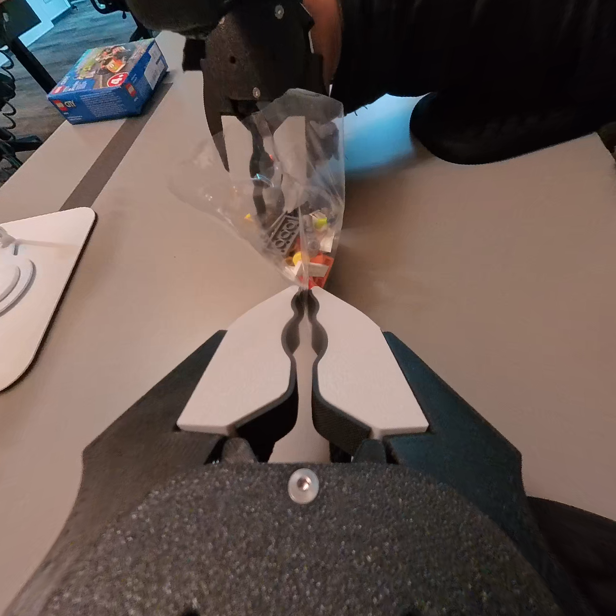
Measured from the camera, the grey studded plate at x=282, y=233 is 6 inches away.
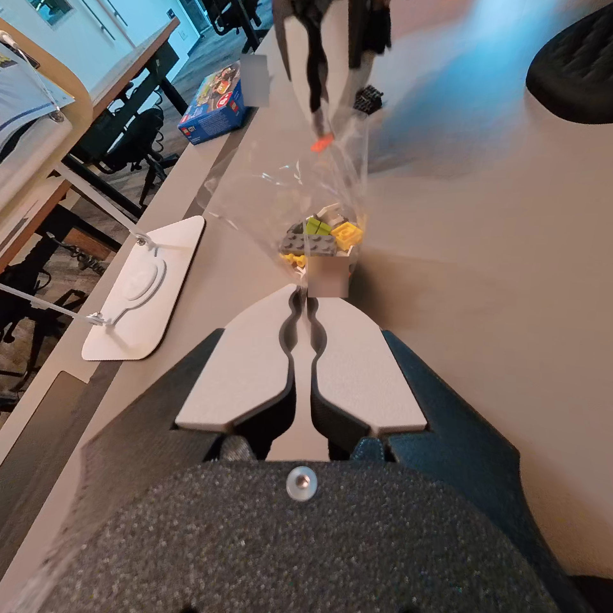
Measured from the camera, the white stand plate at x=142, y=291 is 14 inches away.
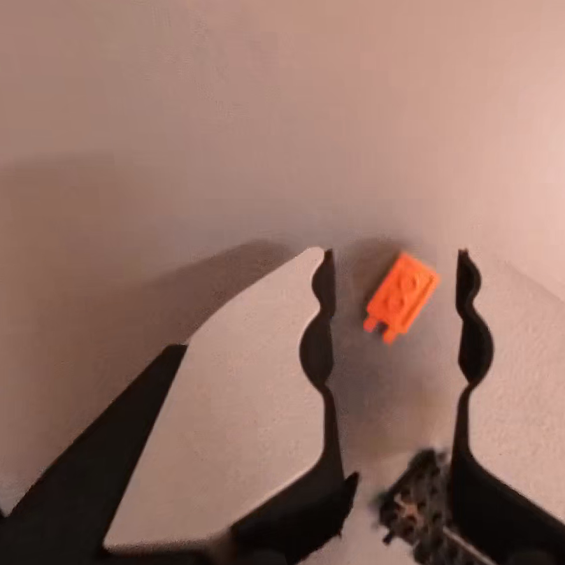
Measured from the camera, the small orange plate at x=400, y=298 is 7 inches away.
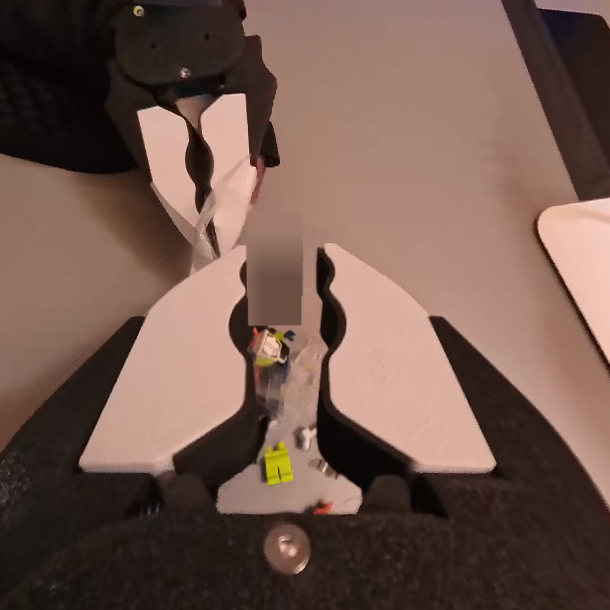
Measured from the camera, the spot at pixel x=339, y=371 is 3 inches away.
